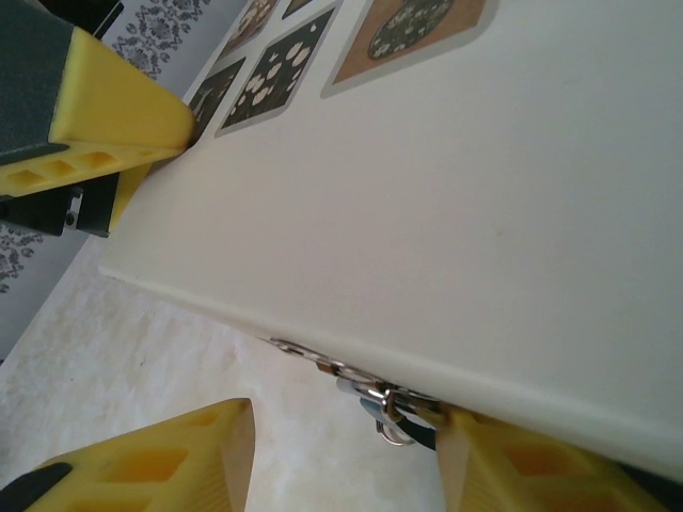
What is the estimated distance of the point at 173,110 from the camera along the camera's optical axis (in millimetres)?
133

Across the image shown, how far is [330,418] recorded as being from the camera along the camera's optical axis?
0.503 feet

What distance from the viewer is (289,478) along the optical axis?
15.2 centimetres

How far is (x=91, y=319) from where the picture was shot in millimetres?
393

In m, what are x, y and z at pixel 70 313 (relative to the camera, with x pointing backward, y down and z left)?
(-0.447, 0.056, 0.291)

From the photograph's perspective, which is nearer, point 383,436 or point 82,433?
point 383,436

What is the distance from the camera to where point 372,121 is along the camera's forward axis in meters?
0.07

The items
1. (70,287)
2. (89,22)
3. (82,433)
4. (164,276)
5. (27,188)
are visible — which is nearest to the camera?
(164,276)

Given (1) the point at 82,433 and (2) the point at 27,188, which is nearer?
(2) the point at 27,188

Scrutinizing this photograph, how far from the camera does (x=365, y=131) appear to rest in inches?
2.65

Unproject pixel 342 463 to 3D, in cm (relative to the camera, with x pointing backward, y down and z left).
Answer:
(-14.1, 6.8, 0.0)

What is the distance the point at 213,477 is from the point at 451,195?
0.06m

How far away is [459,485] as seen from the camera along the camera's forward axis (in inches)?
2.99

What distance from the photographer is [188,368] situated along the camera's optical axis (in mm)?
235

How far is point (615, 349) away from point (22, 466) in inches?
16.89

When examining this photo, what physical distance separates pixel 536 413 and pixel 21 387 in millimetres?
545

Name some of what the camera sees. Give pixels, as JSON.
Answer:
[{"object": "padlock", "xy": [376, 398]}]

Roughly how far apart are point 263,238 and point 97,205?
0.504 ft
